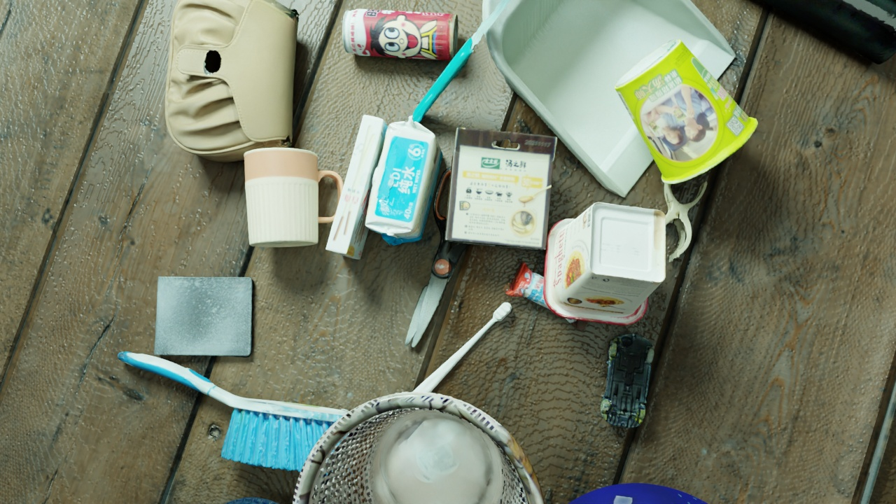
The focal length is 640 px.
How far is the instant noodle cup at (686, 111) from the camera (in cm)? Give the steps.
Endpoints: (643, 59), (719, 163)
Actual size ≈ 13.8 cm
Size in pixels = √((719 - 643)² + (163 - 59)²) = 129 px
Depth = focal length · actual size / size in pixels = 640 · 13.8 / 129 = 68.5 cm
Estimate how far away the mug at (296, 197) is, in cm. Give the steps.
Endpoints: (292, 148), (292, 246)
Actual size ≈ 11.6 cm
Size in pixels = 246 - 148 = 98 px
Depth = focal length · actual size / size in pixels = 640 · 11.6 / 98 = 75.8 cm
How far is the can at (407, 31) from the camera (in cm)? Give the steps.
Endpoints: (342, 31), (456, 37)
Actual size ≈ 13.7 cm
Size in pixels = √((456 - 342)² + (37 - 31)²) = 114 px
Depth = focal length · actual size / size in pixels = 640 · 13.7 / 114 = 76.9 cm
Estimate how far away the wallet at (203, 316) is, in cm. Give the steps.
Endpoints: (155, 316), (252, 316)
Actual size ≈ 11.7 cm
Size in pixels = 252 - 155 = 97 px
Depth = focal length · actual size / size in pixels = 640 · 11.7 / 97 = 77.2 cm
